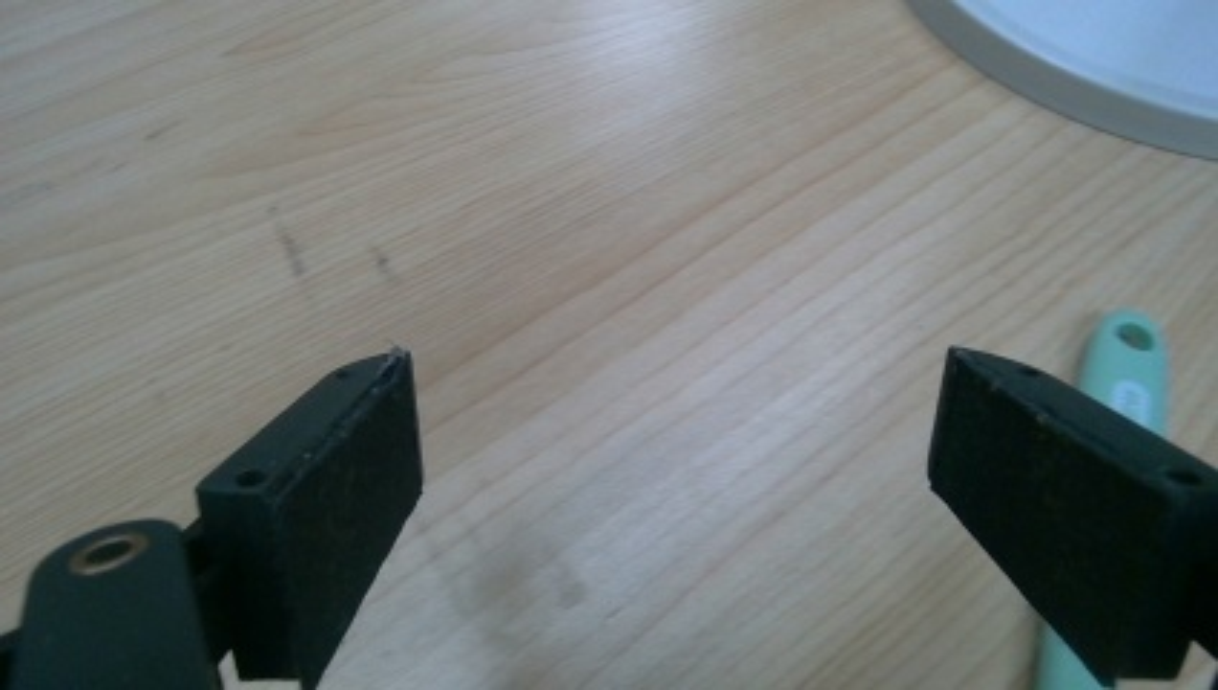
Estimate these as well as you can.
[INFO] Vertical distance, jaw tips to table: 3.0 cm
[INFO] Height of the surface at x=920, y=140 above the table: 0.0 cm
